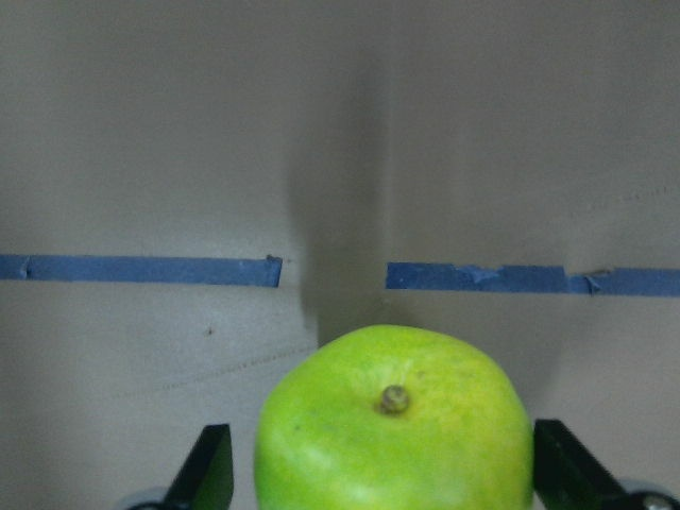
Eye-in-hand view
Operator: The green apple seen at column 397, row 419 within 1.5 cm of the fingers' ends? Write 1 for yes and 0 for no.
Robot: 0
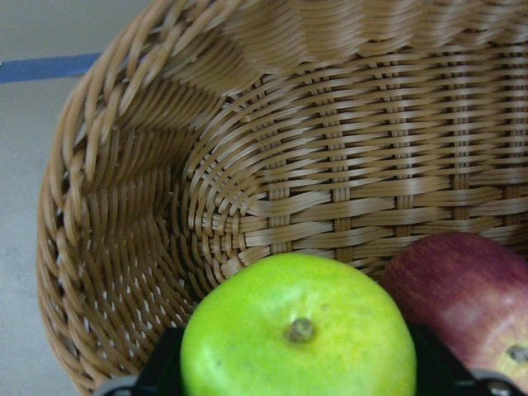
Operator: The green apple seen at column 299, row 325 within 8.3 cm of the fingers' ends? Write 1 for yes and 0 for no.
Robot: 1
